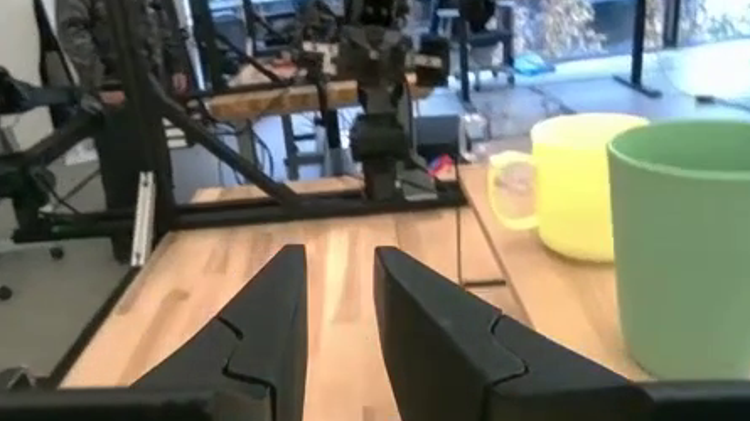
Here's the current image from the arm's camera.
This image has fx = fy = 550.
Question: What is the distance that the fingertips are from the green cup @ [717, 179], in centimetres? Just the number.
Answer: 19.8

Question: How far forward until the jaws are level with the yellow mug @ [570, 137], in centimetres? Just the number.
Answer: 28.0

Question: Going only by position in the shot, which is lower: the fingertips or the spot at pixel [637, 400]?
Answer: the spot at pixel [637, 400]

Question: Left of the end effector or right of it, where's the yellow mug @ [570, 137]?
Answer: right

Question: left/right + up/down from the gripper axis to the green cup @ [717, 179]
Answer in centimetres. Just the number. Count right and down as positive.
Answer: [16.1, 2.5]

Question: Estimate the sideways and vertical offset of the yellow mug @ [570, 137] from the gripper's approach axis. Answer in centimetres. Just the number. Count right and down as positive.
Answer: [18.2, 5.7]

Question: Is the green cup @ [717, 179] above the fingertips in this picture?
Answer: yes

